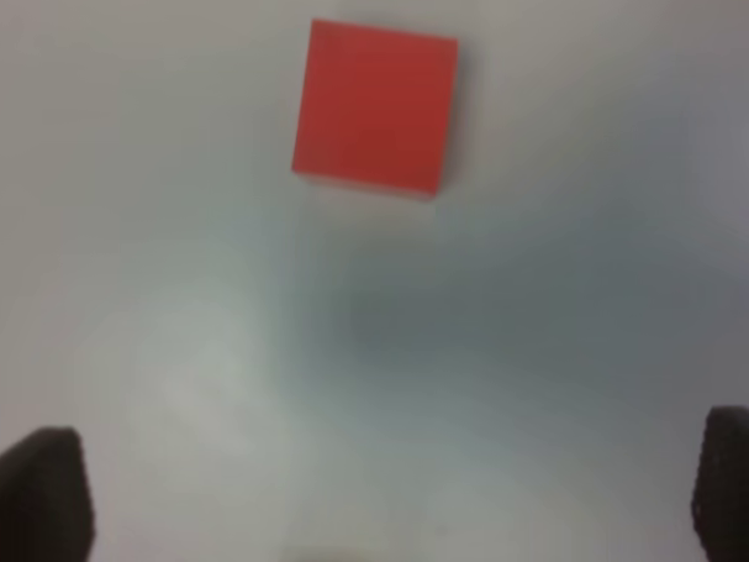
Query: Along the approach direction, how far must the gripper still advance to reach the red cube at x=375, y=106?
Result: 0.094 metres.
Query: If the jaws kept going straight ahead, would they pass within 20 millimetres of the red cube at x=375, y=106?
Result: No.
